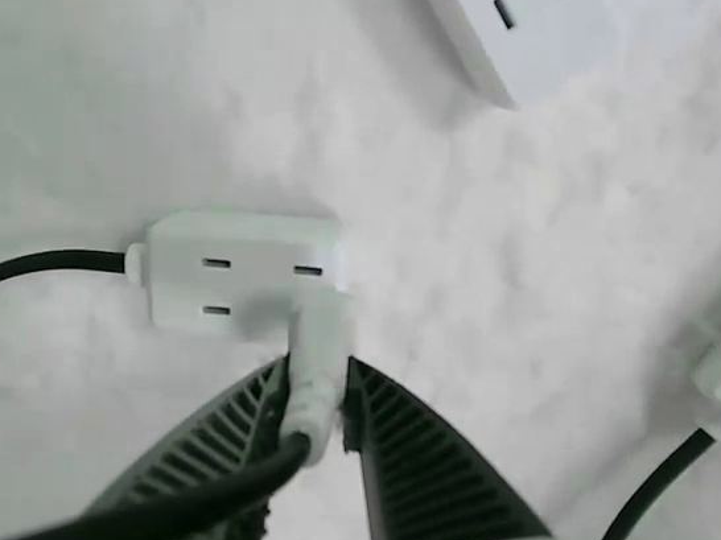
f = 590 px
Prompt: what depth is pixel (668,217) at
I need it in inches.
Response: around 6.4 inches

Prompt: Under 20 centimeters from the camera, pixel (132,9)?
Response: yes

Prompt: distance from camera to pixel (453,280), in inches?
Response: around 6.5 inches

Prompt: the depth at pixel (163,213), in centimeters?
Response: around 15.6 centimeters

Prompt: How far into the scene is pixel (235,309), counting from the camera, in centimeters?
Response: around 15.8 centimeters

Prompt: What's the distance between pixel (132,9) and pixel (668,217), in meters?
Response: around 0.145 meters

